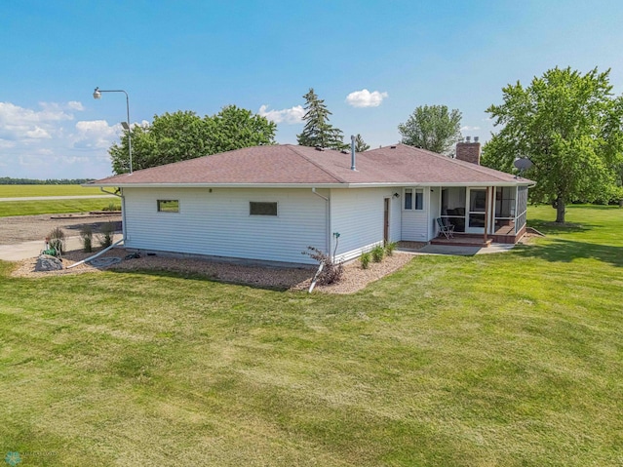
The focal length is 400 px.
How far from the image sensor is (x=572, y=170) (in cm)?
2268

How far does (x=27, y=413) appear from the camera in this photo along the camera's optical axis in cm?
440

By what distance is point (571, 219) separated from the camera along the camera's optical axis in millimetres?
28509

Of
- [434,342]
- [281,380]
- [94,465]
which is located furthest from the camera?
[434,342]

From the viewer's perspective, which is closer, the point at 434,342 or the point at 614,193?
the point at 434,342

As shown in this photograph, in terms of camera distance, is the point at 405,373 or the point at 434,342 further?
the point at 434,342

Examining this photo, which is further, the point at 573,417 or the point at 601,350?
the point at 601,350

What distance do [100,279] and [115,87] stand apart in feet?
28.4

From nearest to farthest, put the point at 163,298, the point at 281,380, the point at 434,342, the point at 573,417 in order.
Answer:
the point at 573,417, the point at 281,380, the point at 434,342, the point at 163,298

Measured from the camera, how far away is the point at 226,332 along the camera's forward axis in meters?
6.81

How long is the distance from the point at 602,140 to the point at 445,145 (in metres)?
36.5

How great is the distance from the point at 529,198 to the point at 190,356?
26.2 meters

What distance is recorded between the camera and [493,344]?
621 cm

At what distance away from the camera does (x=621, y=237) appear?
62.1ft

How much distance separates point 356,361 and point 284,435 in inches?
75.8

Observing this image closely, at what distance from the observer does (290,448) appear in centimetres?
377

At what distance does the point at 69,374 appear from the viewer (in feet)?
17.6

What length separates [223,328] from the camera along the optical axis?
705cm

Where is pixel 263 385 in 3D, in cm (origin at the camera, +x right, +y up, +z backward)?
(-60, -192, -501)

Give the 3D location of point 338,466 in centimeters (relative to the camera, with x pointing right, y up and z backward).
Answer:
(24, -208, -353)

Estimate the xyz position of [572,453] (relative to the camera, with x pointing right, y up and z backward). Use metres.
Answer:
(2.44, -2.05, -3.69)

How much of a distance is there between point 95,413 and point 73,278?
7.85 m

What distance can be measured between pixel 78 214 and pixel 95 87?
66.8ft
